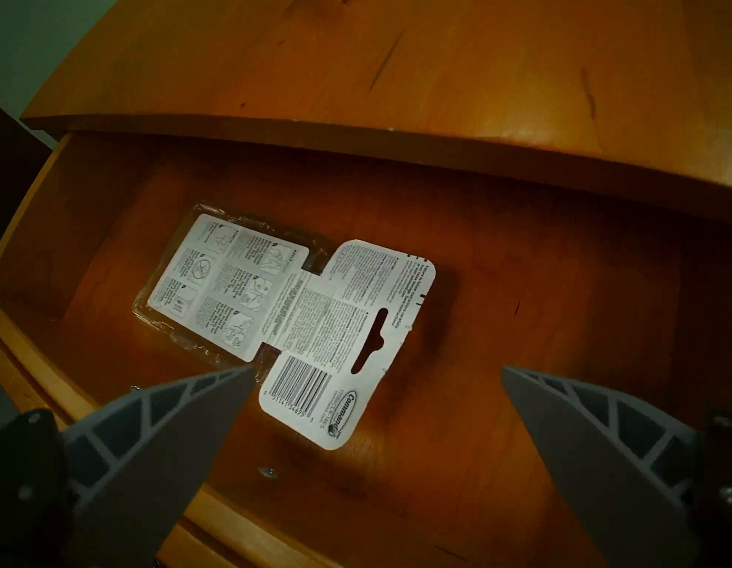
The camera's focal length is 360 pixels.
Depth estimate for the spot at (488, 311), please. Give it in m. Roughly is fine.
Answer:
approx. 0.19 m
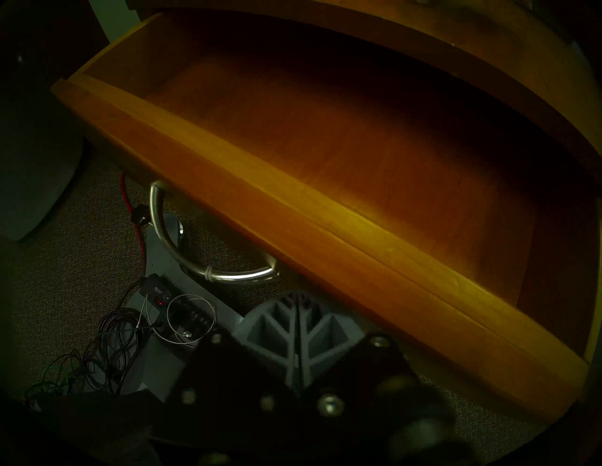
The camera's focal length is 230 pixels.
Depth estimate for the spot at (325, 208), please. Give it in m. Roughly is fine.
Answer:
approx. 0.09 m
